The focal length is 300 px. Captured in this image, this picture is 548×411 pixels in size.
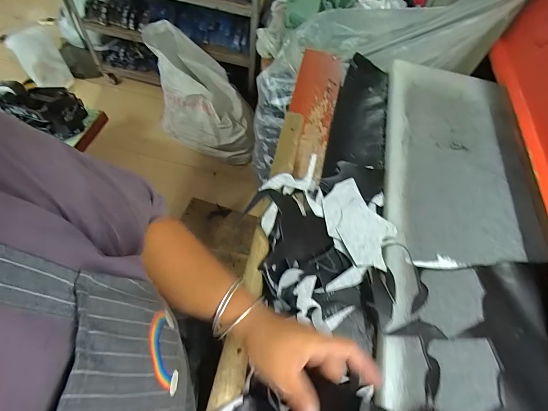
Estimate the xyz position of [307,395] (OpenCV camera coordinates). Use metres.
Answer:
(0.034, 0.192, 0.301)

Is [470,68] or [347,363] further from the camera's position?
[470,68]

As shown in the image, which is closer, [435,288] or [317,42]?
[435,288]

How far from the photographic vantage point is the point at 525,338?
1.488 ft

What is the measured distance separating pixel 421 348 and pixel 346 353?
209mm

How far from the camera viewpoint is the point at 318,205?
1.837 feet

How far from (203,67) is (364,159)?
4.087 ft

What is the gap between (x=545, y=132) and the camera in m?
0.570

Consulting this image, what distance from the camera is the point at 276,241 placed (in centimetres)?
49.1

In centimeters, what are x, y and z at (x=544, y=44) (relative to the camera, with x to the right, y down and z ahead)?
(57.7, -34.4, 63.2)

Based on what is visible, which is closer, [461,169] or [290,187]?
[290,187]

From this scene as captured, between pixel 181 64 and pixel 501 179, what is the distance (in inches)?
59.62

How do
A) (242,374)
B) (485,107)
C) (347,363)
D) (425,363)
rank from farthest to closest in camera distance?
1. (485,107)
2. (425,363)
3. (242,374)
4. (347,363)

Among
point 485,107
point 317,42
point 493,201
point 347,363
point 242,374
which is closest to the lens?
point 347,363

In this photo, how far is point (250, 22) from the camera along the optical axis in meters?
1.494

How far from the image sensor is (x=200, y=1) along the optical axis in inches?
53.61

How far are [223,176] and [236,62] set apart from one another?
652 mm

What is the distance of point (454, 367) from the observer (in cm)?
43.2

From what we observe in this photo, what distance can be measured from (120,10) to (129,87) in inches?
16.99

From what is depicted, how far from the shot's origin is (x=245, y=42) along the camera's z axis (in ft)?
5.273

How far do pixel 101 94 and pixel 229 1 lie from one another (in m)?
1.021

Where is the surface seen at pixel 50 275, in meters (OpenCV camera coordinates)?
(-0.133, 0.042, 0.176)

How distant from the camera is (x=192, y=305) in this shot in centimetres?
33.5
